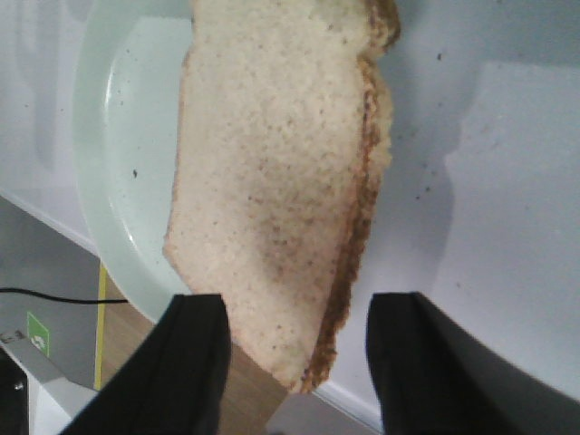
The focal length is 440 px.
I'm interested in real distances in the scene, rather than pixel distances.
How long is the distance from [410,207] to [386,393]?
0.227ft

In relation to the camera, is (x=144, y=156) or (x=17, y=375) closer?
(x=144, y=156)

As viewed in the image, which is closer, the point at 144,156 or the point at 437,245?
the point at 437,245

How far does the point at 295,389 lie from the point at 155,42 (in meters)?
0.171

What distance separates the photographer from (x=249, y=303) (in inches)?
6.04

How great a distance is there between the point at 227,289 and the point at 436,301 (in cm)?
7.3

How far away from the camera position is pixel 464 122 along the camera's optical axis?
0.439 ft

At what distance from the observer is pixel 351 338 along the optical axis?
16.7 centimetres

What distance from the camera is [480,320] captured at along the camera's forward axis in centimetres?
13.7

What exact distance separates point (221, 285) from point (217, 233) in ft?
0.063

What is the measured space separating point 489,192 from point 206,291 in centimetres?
10.9

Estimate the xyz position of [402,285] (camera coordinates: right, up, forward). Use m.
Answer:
(0.037, -0.026, 0.152)

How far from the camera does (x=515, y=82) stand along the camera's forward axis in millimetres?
124

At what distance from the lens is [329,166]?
12.6cm

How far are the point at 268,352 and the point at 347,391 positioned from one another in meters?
0.044

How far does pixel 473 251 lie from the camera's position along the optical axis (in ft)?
0.446

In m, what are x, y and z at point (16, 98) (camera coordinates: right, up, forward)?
(-0.201, 0.080, 0.325)

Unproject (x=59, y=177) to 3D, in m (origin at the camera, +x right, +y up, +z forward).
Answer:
(-0.156, 0.021, 0.298)

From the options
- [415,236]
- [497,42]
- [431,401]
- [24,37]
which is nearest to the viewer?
[431,401]

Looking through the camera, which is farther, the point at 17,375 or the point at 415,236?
the point at 17,375

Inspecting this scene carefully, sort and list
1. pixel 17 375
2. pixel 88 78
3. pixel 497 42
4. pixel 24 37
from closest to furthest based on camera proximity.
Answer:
pixel 497 42 < pixel 88 78 < pixel 24 37 < pixel 17 375

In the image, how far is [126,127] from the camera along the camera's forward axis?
0.239 meters

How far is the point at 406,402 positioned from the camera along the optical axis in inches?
3.14
